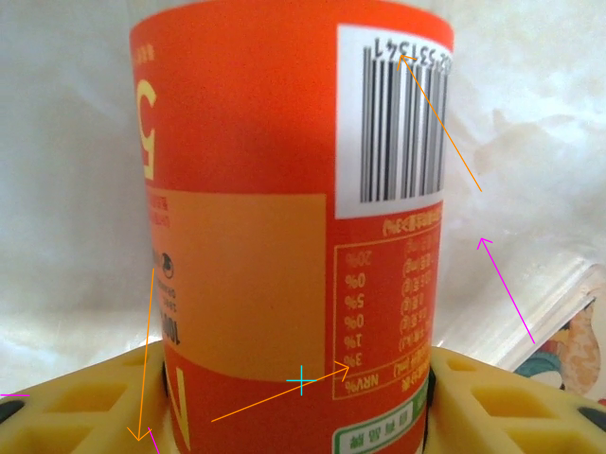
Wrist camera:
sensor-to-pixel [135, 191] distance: 10.5 cm
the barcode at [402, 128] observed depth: 5.5 cm
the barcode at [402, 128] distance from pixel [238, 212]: 2.7 cm
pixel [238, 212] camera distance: 5.2 cm
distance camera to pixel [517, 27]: 10.5 cm
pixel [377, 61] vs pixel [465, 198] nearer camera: Pixel [377, 61]
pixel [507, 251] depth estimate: 11.9 cm
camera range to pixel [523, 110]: 11.0 cm
